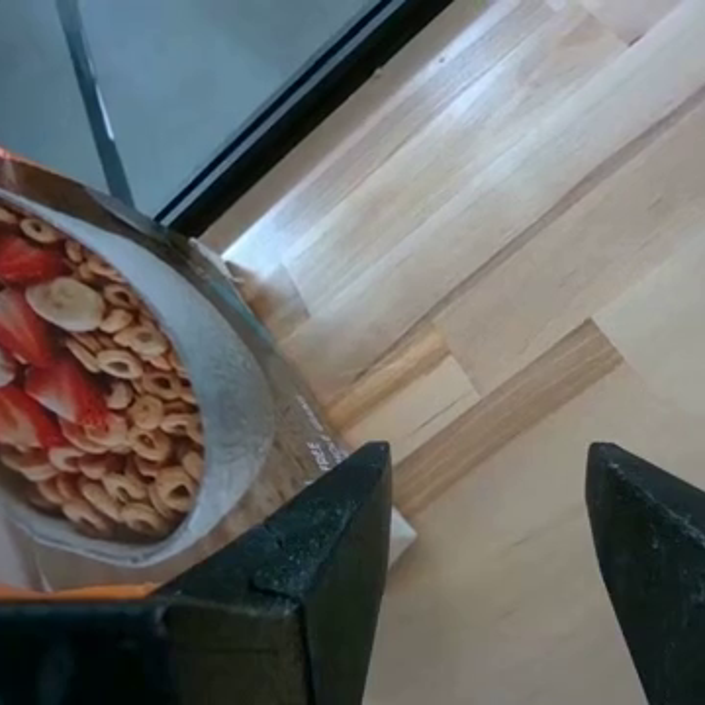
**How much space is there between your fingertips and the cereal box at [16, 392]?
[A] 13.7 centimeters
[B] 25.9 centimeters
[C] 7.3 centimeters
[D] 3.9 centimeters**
A

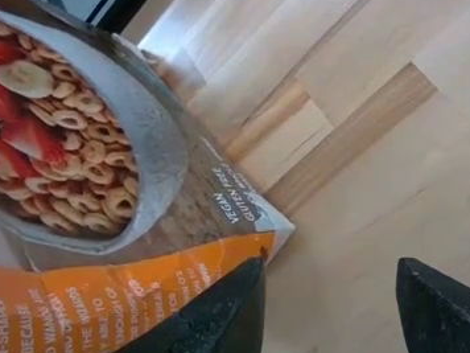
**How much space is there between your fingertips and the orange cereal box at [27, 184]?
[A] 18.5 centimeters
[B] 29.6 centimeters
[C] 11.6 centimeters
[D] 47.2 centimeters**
C

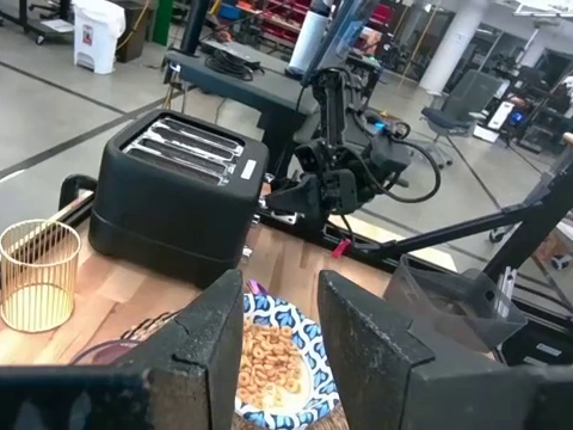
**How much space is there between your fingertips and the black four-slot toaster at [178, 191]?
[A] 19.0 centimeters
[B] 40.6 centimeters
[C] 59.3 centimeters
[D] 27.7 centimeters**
B

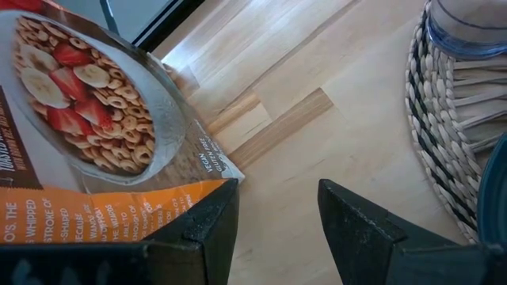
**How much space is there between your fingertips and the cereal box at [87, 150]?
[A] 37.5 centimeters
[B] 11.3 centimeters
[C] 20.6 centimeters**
B

